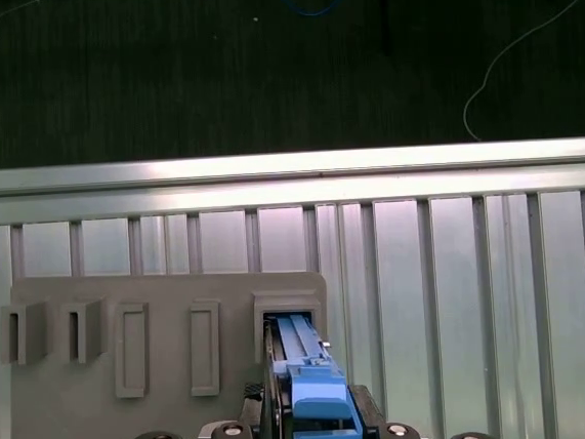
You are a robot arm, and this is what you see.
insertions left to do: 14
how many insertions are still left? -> there are 14 insertions left.
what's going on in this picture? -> a blue and black gripper is reaching up to a slot on a grey plate, which sits on a grooved metal surface with a dark area behind it.
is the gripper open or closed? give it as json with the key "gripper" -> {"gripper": "closed"}
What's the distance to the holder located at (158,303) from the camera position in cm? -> 26.0
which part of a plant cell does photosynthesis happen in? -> the chloroplasts
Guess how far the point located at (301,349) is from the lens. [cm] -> 16.8
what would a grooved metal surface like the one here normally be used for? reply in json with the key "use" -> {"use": "a work surface for mounting or fixing things in place"}
